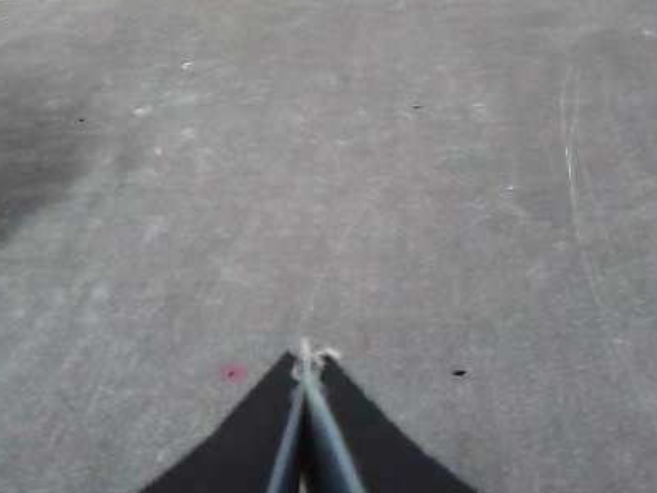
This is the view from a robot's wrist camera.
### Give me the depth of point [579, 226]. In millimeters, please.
367 mm.

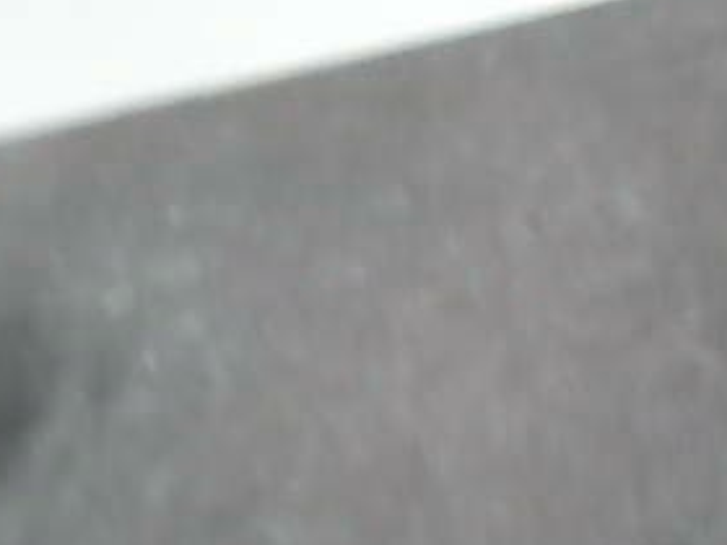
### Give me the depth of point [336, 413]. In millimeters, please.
403 mm.

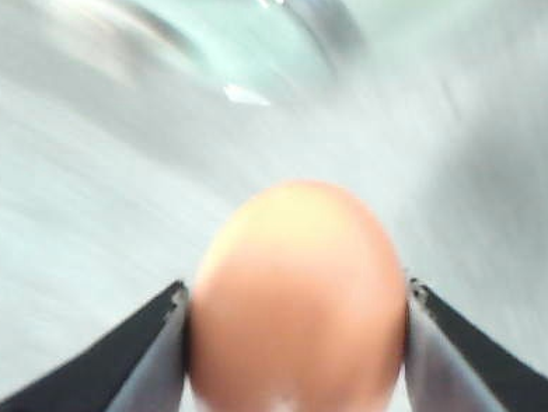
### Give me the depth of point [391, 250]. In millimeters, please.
129 mm.

